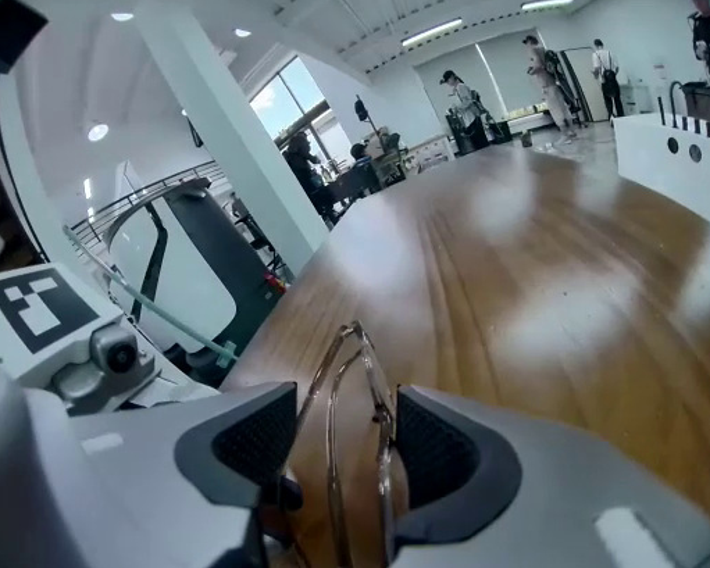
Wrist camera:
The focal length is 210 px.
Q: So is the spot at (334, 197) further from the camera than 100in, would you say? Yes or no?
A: no
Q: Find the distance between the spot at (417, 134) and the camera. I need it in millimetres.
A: 4427mm.
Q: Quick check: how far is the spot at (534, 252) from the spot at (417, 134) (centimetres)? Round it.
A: Looks like 579cm.
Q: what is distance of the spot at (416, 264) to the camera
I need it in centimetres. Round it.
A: Somewhere near 25cm.
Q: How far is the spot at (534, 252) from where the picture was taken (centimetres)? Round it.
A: Depth: 17cm.
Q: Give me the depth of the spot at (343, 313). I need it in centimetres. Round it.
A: It's about 24cm away.
